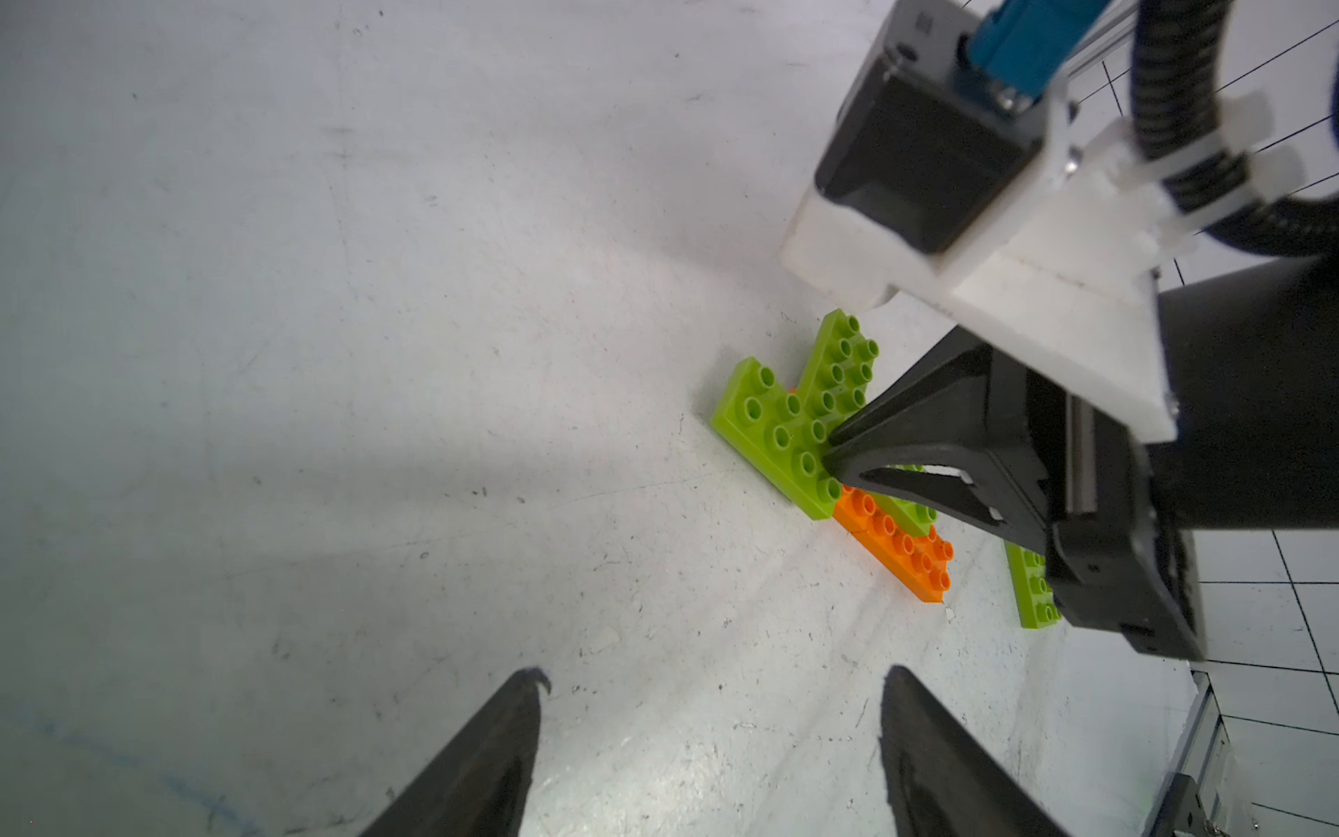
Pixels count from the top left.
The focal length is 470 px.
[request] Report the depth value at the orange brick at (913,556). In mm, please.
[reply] 230 millimeters
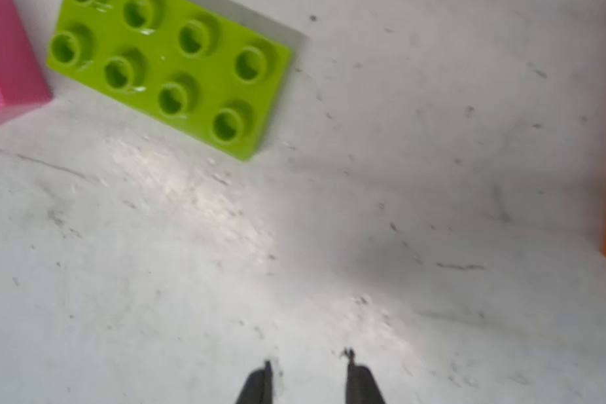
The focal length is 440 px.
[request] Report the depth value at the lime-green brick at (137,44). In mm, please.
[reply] 120 millimeters
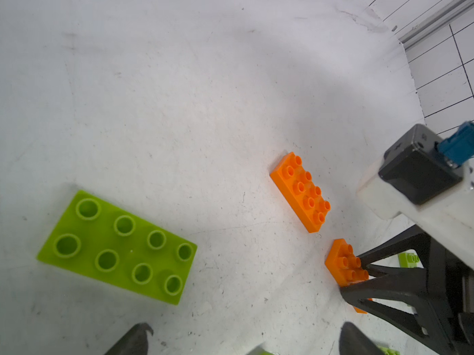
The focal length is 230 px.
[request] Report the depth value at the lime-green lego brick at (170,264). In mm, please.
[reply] 117 millimeters
